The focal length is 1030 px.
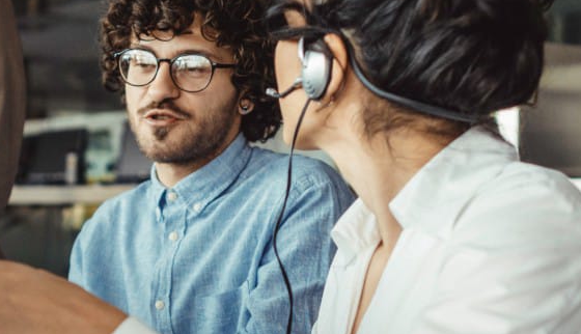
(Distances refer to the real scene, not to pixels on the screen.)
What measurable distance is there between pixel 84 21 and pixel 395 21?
6.97 metres

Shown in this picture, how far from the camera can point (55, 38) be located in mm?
8385

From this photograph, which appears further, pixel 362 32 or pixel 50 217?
pixel 50 217

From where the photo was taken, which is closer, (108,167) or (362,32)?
(362,32)

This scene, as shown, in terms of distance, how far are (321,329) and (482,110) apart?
1.15ft

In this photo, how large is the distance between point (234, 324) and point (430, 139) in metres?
0.59

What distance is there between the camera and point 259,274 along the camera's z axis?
1500mm

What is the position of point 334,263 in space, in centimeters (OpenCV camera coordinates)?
(5, 11, 121)

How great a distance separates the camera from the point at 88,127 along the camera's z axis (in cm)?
596

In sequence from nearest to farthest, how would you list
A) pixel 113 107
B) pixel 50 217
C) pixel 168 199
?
1. pixel 168 199
2. pixel 50 217
3. pixel 113 107

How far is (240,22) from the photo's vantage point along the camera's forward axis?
171 cm

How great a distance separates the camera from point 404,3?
949 millimetres

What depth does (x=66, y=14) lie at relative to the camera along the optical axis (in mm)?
7634

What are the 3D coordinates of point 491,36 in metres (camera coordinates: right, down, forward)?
(0.18, -0.12, 0.96)

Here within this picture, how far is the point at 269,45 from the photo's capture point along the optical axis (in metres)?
1.61

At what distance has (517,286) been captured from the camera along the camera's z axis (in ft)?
2.65

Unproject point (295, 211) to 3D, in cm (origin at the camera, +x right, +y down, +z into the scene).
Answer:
(1, 7, 154)

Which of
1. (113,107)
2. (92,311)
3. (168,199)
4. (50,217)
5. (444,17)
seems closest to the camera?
(92,311)

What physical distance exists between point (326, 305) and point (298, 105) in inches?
10.4

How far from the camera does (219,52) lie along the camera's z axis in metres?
1.70

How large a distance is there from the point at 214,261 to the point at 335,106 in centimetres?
58

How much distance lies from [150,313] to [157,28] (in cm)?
46

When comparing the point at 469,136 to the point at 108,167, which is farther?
the point at 108,167
